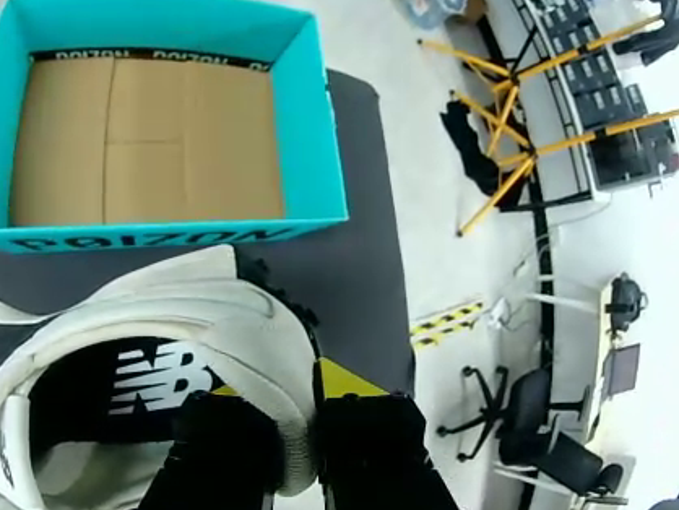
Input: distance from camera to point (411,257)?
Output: ~1728 millimeters
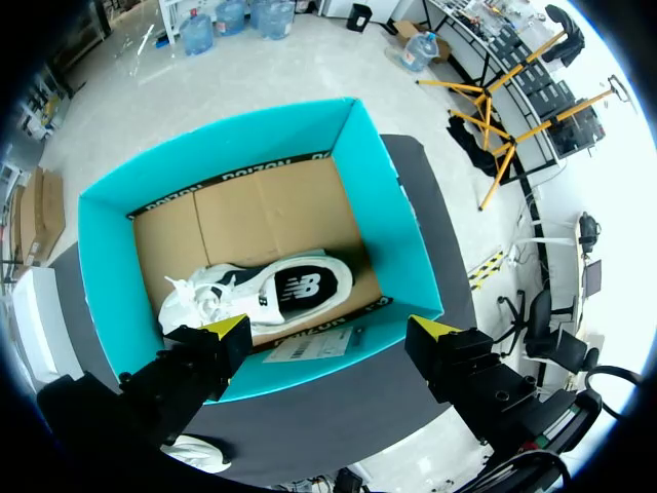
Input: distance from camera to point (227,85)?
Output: ~1106 millimeters
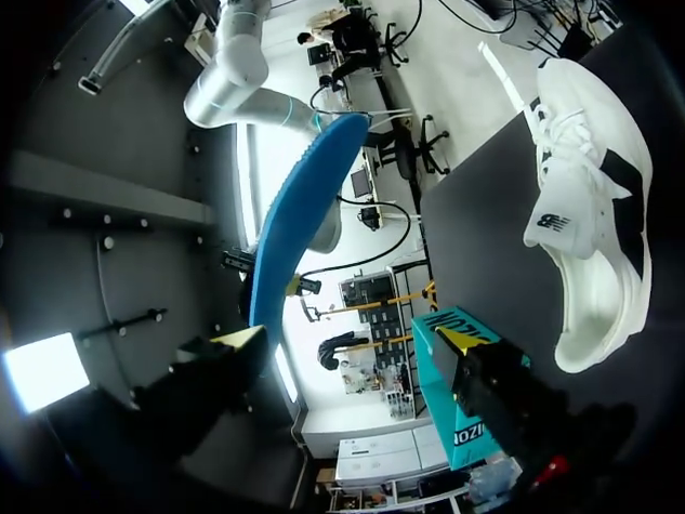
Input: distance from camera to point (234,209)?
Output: ~3175 millimeters
